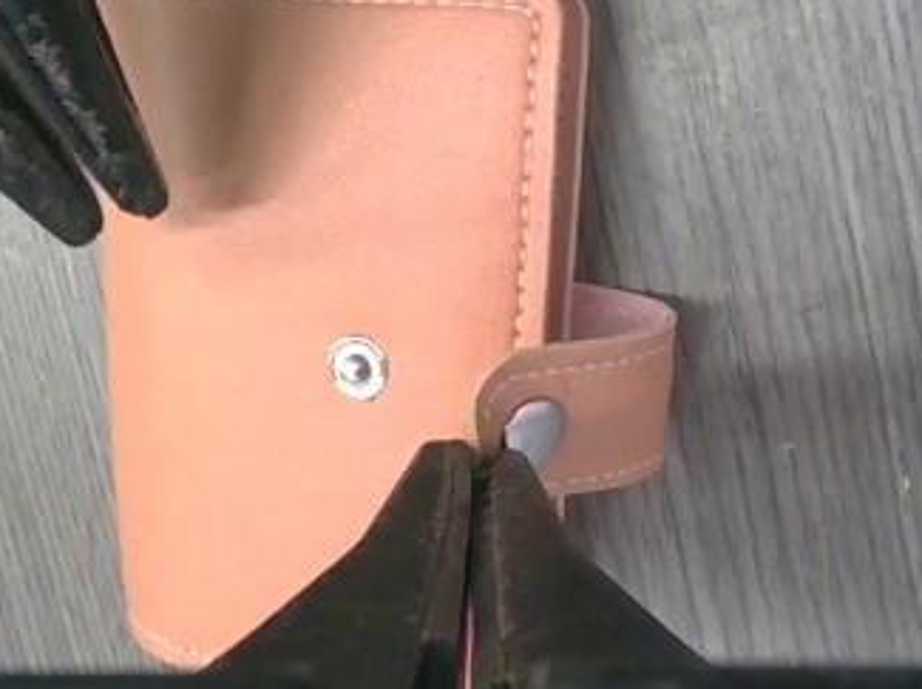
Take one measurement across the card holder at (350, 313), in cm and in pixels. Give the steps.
Actual size ≈ 8.3 cm
Edges: (105, 323), (652, 299)
Apparent size = √((652 − 105)² + (323 − 299)²) = 548 px
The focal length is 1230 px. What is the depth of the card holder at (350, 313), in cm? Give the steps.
Depth = focal length × actual size / apparent size = 1230 × 8.3 / 548 = 18.6 cm
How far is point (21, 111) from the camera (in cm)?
13.5
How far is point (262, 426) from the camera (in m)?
0.18
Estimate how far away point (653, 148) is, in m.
0.17
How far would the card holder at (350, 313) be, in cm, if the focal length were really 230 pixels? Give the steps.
Depth = focal length × actual size / apparent size = 230 × 8.3 / 548 = 3.5 cm
